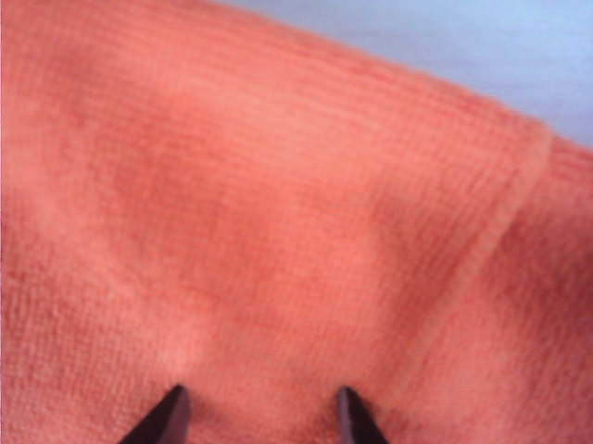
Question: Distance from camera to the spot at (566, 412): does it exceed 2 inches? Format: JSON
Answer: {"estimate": true}

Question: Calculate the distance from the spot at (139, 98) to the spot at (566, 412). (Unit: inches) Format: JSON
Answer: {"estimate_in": 4.5}

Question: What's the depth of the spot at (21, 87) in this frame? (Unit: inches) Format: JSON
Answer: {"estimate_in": 3.5}

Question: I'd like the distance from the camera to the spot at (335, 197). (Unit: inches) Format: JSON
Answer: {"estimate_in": 3.6}

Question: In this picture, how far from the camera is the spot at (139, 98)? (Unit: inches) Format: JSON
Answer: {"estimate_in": 3.5}

